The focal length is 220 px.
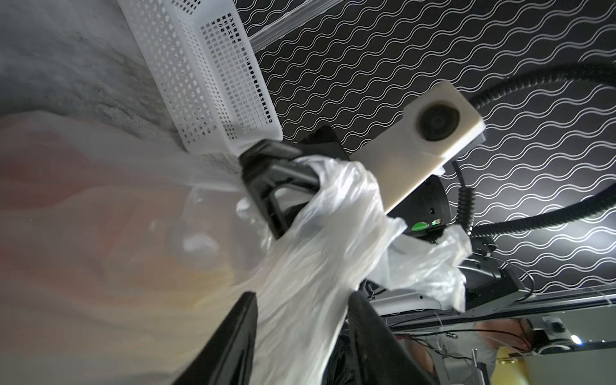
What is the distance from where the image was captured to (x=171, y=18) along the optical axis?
0.896 ft

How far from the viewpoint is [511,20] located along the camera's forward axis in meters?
0.574

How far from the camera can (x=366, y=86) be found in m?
0.695

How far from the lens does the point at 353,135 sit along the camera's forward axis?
28.27 inches

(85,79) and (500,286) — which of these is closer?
(85,79)

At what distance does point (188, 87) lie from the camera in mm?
307

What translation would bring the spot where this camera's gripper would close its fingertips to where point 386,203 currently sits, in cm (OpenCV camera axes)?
(5.9, -3.7, 5.6)

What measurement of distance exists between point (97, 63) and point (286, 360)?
0.379 meters

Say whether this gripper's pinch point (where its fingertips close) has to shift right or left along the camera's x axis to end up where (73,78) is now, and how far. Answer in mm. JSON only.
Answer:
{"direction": "left", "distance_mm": 261}

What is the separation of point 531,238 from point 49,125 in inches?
40.37

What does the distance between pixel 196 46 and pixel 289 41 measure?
380 mm

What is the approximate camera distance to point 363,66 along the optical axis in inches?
27.35

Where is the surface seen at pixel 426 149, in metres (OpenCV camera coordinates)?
(0.086, -0.021, 0.150)

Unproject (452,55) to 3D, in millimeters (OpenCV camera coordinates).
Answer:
(431, -341, 619)

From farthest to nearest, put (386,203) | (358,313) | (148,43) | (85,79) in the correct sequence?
(148,43) > (85,79) > (386,203) > (358,313)

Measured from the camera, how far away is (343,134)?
2.386 feet

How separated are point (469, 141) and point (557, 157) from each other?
0.708 metres

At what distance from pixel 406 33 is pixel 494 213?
55.9cm

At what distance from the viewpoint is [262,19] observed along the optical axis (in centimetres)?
71.0

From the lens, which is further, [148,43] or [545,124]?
[545,124]

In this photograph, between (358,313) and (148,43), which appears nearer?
(358,313)

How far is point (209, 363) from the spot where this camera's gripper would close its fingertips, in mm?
45

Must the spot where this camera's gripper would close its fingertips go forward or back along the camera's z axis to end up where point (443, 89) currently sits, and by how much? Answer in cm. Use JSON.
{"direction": "forward", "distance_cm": 5.6}

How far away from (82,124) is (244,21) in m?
0.629

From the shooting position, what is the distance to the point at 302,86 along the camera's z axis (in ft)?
2.489

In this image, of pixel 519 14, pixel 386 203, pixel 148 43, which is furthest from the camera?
pixel 519 14

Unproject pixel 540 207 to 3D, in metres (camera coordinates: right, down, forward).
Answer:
(0.648, 0.064, 0.587)
